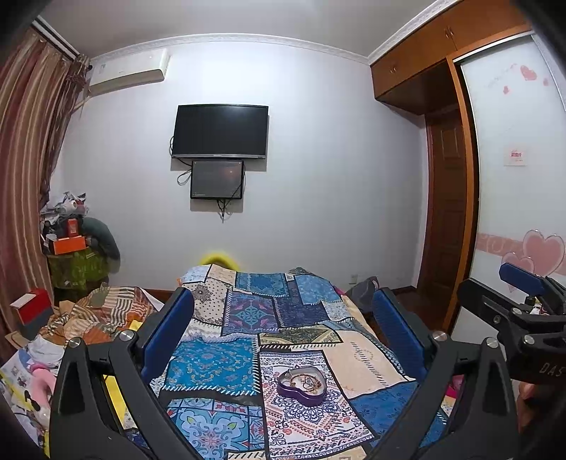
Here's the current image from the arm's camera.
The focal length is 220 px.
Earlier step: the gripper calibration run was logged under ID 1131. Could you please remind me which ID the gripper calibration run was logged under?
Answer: The gripper calibration run was logged under ID 1131.
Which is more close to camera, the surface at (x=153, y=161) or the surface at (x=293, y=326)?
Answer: the surface at (x=293, y=326)
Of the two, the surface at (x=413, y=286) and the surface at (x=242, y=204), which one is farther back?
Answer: Probably the surface at (x=413, y=286).
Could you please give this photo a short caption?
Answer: Robot gripper facing a patchwork-covered bed
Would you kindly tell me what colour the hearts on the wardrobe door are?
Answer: The hearts on the wardrobe door are pink.
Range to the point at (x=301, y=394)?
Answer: It's about 33 centimetres away.
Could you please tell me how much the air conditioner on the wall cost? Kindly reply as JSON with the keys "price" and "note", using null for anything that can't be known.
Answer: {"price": null, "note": "The photo can't show what the air conditioner cost."}
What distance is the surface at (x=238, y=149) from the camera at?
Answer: I'd say 155 centimetres.
